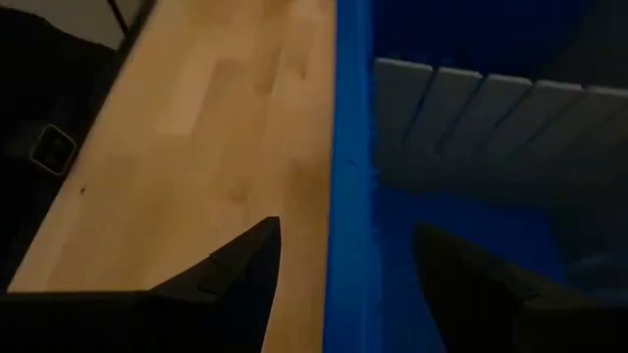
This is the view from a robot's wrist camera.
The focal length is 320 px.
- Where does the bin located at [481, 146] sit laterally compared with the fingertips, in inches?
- right: 5.1 in
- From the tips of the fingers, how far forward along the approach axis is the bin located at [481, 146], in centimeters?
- ~16.9 cm
